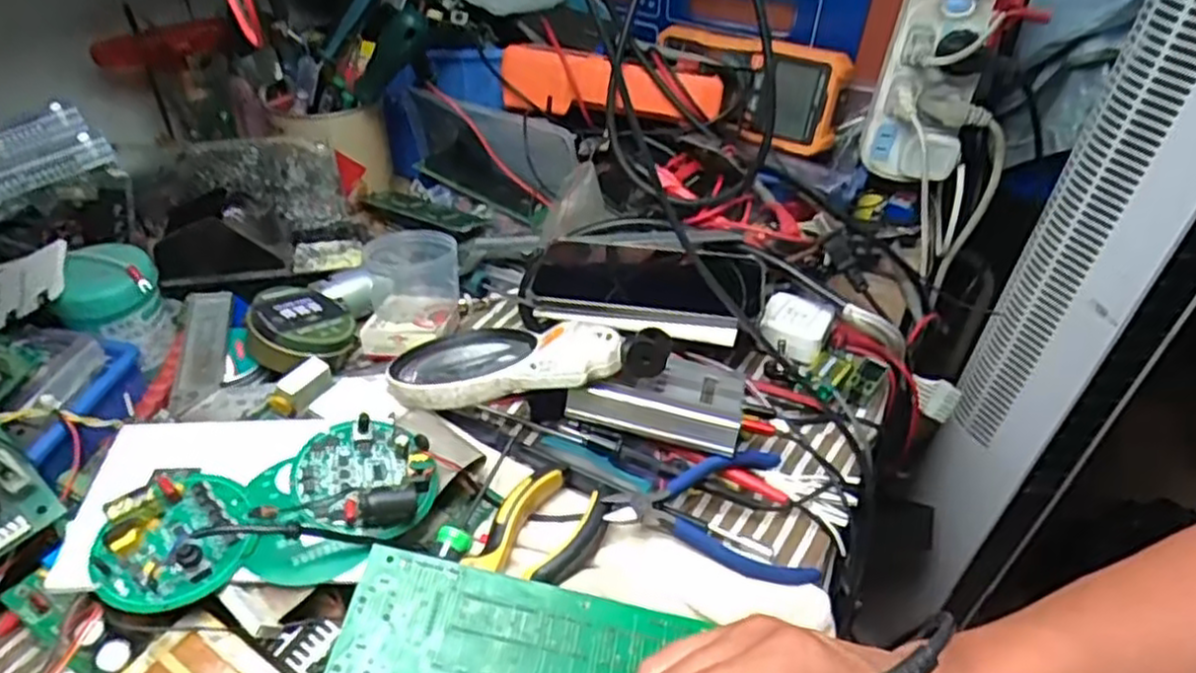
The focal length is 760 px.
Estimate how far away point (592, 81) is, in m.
0.606
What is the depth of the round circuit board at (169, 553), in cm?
35.4
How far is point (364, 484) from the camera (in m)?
0.382
